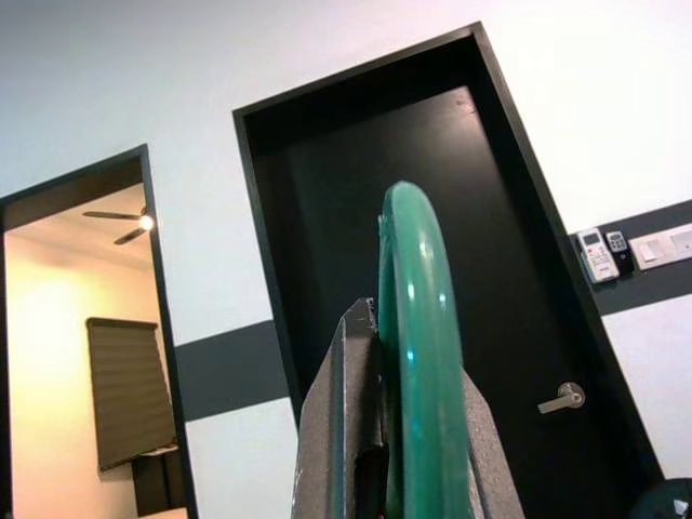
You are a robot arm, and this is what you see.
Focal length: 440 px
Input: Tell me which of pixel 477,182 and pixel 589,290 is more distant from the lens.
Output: pixel 477,182
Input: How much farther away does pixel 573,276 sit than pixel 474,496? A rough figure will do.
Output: 103cm
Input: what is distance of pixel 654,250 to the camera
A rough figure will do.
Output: 107cm
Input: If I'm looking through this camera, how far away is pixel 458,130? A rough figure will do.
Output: 132cm
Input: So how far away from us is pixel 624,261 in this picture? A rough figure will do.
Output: 107cm
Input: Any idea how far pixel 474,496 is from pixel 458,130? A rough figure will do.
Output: 137cm
